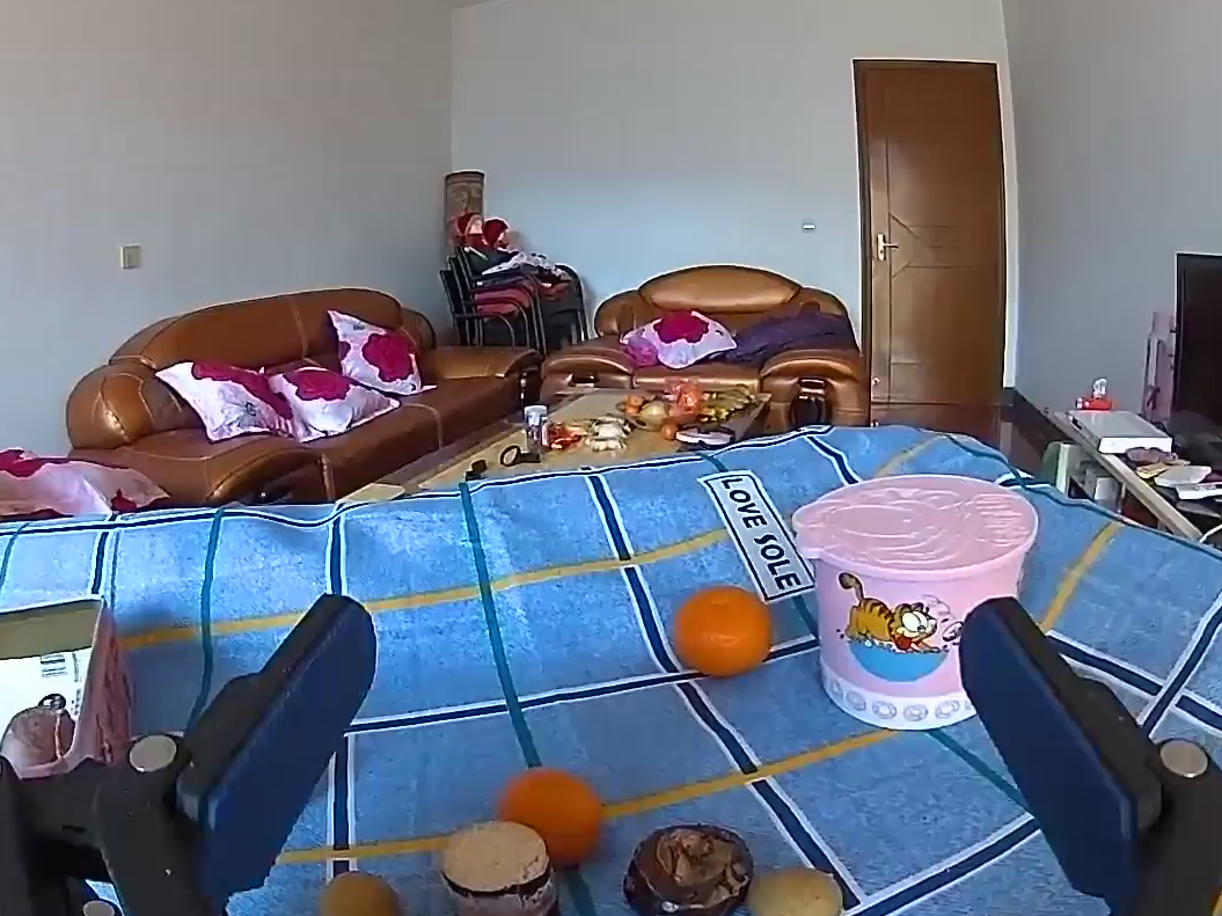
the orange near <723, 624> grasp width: 45 millimetres
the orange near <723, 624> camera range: 314 millimetres
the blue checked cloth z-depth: 349 millimetres
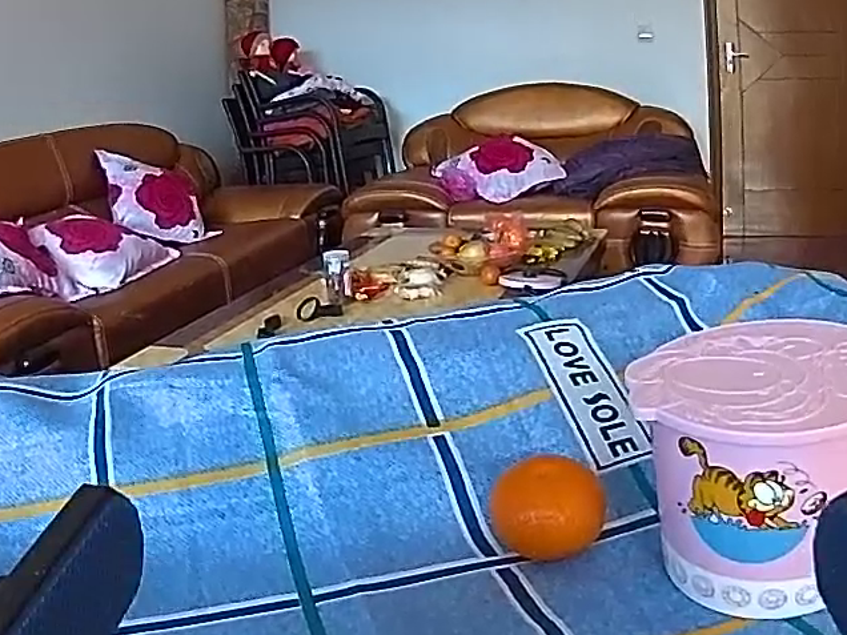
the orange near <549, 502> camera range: 312 millimetres
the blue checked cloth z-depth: 350 millimetres
